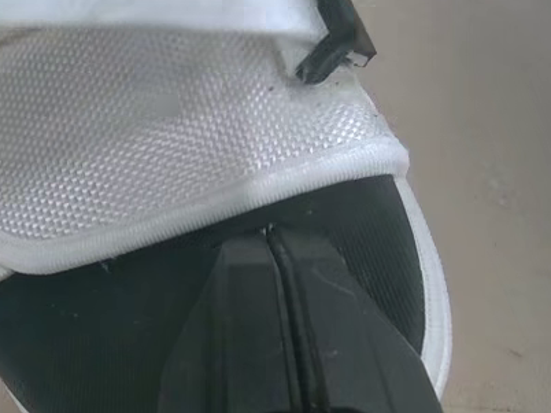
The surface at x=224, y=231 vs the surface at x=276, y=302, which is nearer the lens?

surface at x=276, y=302

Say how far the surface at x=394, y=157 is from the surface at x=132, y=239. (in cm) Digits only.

5.0

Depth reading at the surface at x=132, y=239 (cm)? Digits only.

9.6

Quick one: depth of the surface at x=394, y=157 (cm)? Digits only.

10.0

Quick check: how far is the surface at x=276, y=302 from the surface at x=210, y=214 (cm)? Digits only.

3.1

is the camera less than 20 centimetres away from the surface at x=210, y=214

yep

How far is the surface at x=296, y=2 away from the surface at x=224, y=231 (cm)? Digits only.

4.1

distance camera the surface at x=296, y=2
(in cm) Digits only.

9.2

